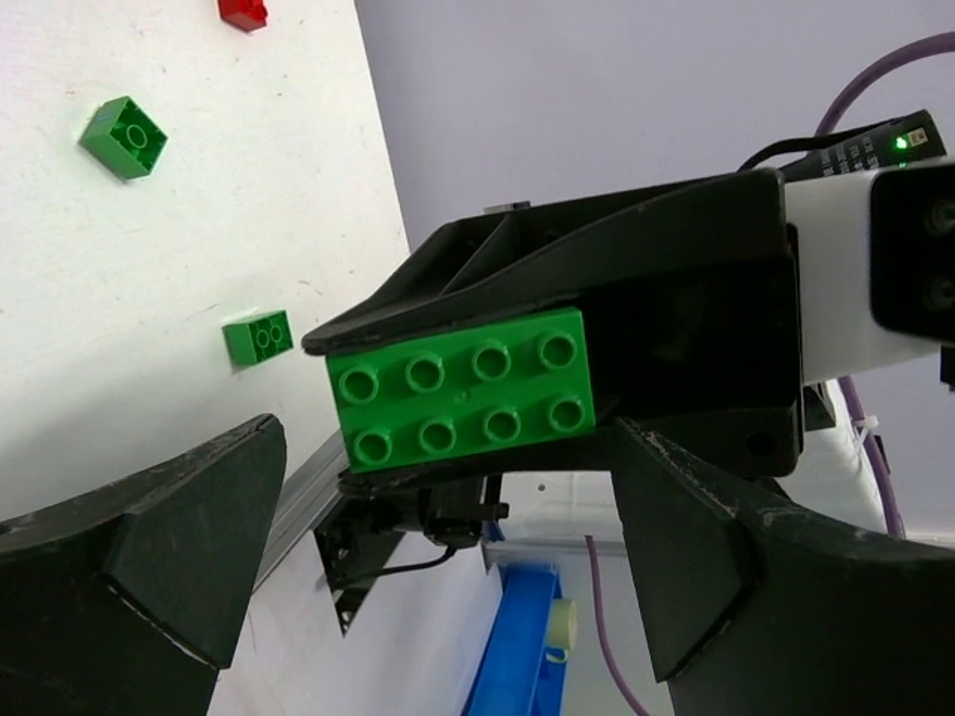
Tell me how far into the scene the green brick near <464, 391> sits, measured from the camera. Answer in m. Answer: 0.143
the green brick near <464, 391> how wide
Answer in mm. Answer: 31
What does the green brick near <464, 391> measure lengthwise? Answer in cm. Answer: 6.1
